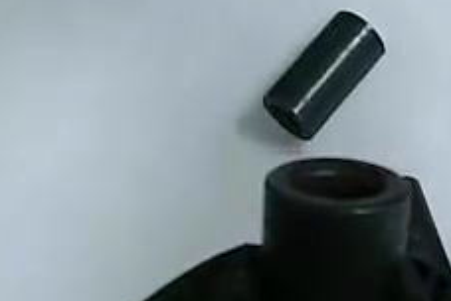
Between the black sleeve at pixel [337, 216] and the loose sleeve at pixel [325, 72], the one closer to the camera is the black sleeve.
The real width of the loose sleeve at pixel [325, 72] is roughly 0.7 in.
Tip to tip, the loose sleeve at pixel [325, 72] measures about 1.5 in.
